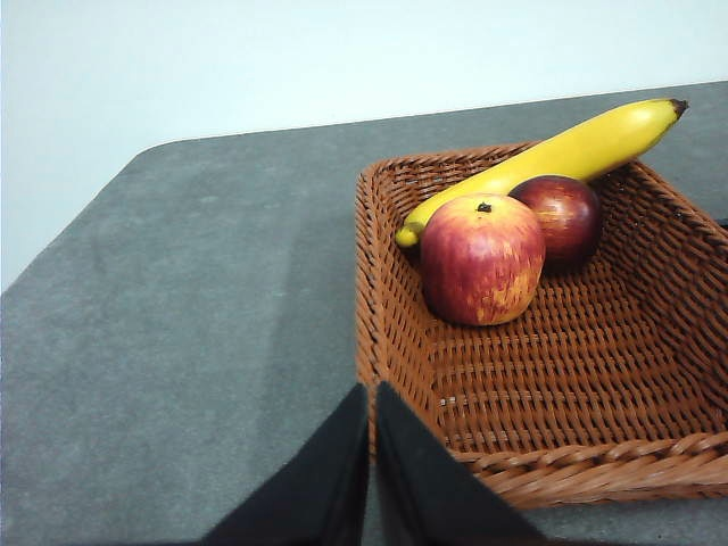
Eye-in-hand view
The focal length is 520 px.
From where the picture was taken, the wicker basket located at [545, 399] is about 25.6 cm away.
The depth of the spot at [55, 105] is 67.0 cm.
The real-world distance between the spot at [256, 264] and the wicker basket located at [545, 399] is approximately 24.5 cm.
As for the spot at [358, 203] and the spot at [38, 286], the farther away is the spot at [38, 286].
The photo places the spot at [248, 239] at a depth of 44.5 cm.
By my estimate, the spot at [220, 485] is 24.2 cm from the camera.
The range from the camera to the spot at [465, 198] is 29.6 cm.
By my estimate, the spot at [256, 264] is 41.0 cm from the camera.
